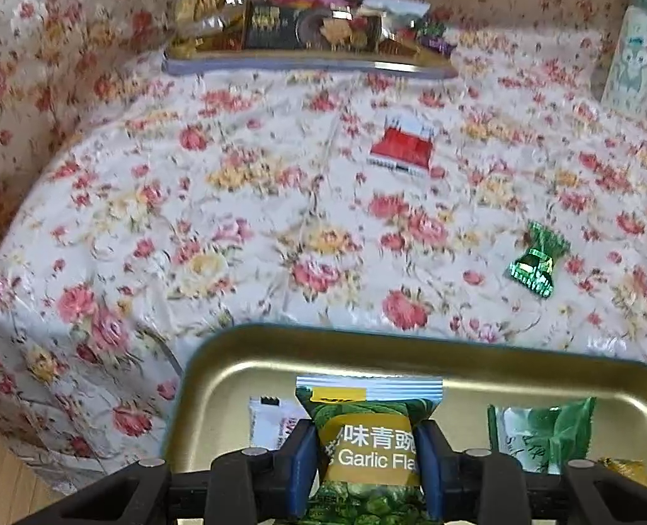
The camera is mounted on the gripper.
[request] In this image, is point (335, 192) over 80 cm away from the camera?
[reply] No.
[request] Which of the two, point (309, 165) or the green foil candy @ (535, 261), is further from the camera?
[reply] point (309, 165)
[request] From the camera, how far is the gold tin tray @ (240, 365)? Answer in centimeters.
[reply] 26.0
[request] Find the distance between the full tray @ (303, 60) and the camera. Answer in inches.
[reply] 17.0
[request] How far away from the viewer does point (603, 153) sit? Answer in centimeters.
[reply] 41.3
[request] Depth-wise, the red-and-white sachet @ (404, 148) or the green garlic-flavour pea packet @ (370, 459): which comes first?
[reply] green garlic-flavour pea packet
